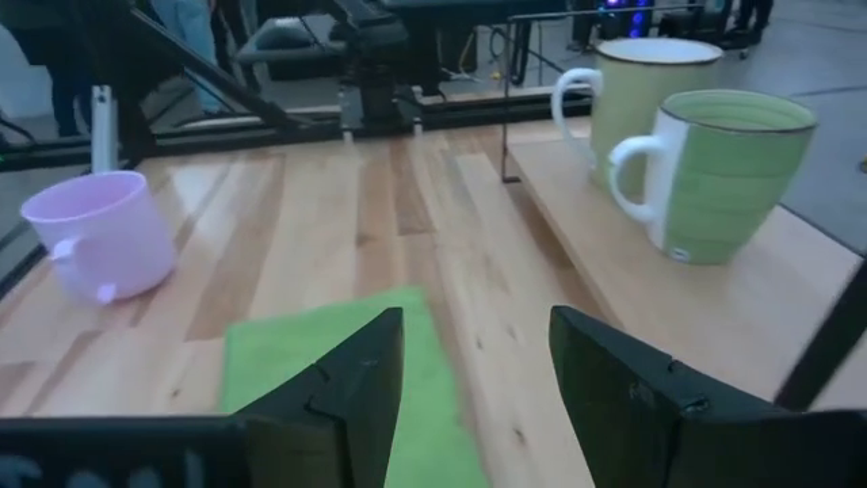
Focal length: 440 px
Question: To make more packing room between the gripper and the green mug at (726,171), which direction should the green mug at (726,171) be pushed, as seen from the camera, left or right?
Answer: right

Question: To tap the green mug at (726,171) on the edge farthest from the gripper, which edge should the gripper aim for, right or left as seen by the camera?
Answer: right

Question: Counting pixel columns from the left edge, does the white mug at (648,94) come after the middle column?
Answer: yes

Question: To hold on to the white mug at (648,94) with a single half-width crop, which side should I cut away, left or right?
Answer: left

